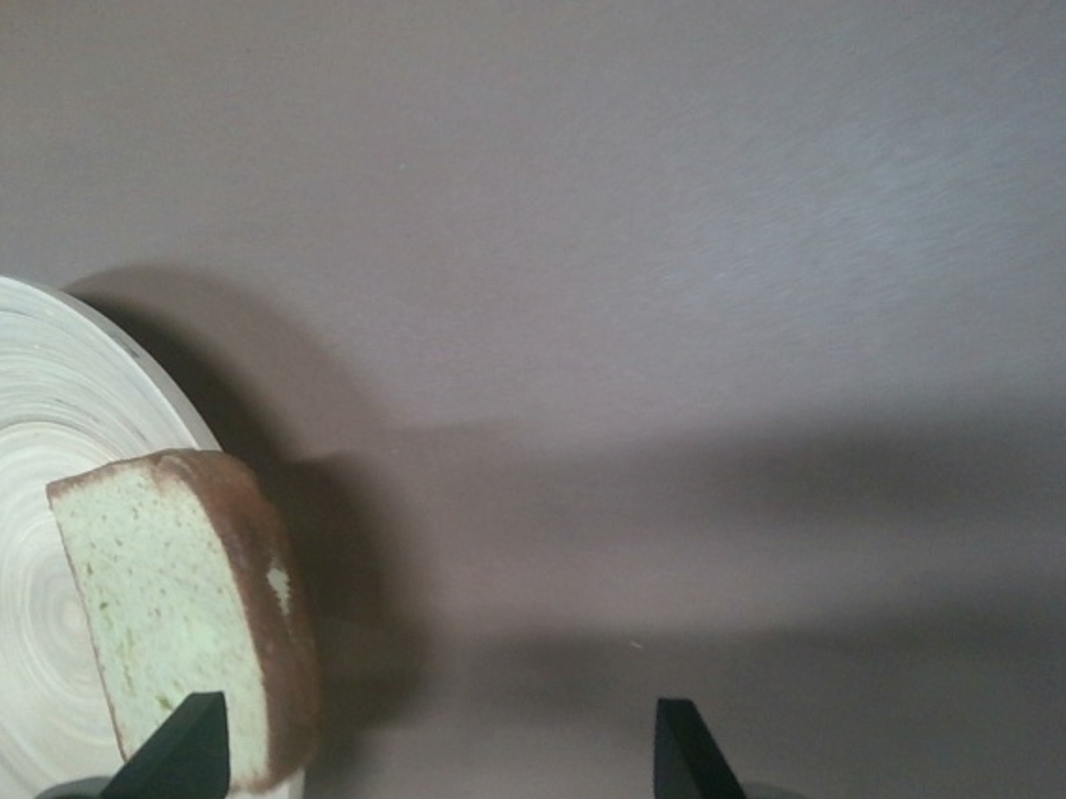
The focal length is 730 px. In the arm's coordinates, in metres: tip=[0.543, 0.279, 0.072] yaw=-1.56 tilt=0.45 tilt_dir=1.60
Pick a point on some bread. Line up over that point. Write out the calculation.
Bread: pixel (173, 533)
Where the gripper would land: (562, 614)
Error right in the image ≈ -0.101 m
Error up in the image ≈ 0.030 m
Image right, in the arm's axes = (cos(yaw), sin(yaw)) = (cos(-1.56), sin(-1.56)) = (0.011, -1.000)
Image up, in the arm's axes = (-sin(yaw), cos(yaw)) = (1.000, 0.011)
Move = error right · image right + error up · image up = -0.101 · (0.011, -1.000) + 0.030 · (1.000, 0.011) = (0.029, 0.101) m
Target = tip + move = (0.543, 0.279) + (0.029, 0.101) = (0.572, 0.380) m
Distance to move = √(0.029² + 0.101²) = 0.105 m
Lined up before moving (within 0.02 m)? 0.105 ≥ 0.02, so no
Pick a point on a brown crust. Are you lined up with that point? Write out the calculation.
Brown crust: pixel (248, 524)
Where the gripper would land: (562, 614)
Error right in the image ≈ -0.070 m
Error up in the image ≈ 0.036 m
Image right, in the arm's axes = (cos(yaw), sin(yaw)) = (cos(-1.56), sin(-1.56)) = (0.011, -1.000)
Image up, in the arm's axes = (-sin(yaw), cos(yaw)) = (1.000, 0.011)
Move = error right · image right + error up · image up = -0.070 · (0.011, -1.000) + 0.036 · (1.000, 0.011) = (0.035, 0.070) m
Target = tip + move = (0.543, 0.279) + (0.035, 0.070) = (0.578, 0.349) m
Distance to move = √(0.035² + 0.070²) = 0.078 m
Lined up (within 0.02 m)? 0.078 ≥ 0.02, so no
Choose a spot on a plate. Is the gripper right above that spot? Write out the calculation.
Plate: pixel (23, 392)
Where the gripper would land: (562, 614)
Error right in the image ≈ -0.226 m
Error up in the image ≈ 0.070 m
Image right, in the arm's axes = (cos(yaw), sin(yaw)) = (cos(-1.56), sin(-1.56)) = (0.011, -1.000)
Image up, in the arm's axes = (-sin(yaw), cos(yaw)) = (1.000, 0.011)
Move = error right · image right + error up · image up = -0.226 · (0.011, -1.000) + 0.070 · (1.000, 0.011) = (0.068, 0.227) m
Target = tip + move = (0.543, 0.279) + (0.068, 0.227) = (0.611, 0.506) m
Distance to move = √(0.068² + 0.227²) = 0.237 m
Lined up (within 0.02 m)? 0.237 ≥ 0.02, so no
